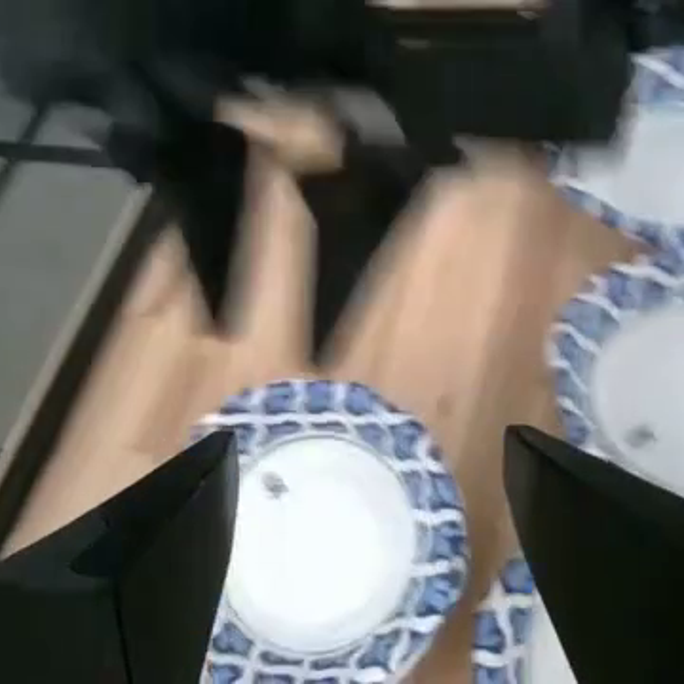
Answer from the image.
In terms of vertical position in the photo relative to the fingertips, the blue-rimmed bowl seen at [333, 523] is further down.
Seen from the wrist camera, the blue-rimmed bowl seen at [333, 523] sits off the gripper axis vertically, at 17.9 centimeters down.
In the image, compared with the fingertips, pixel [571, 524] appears lower.
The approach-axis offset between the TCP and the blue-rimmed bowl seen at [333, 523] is 22.8 centimeters.
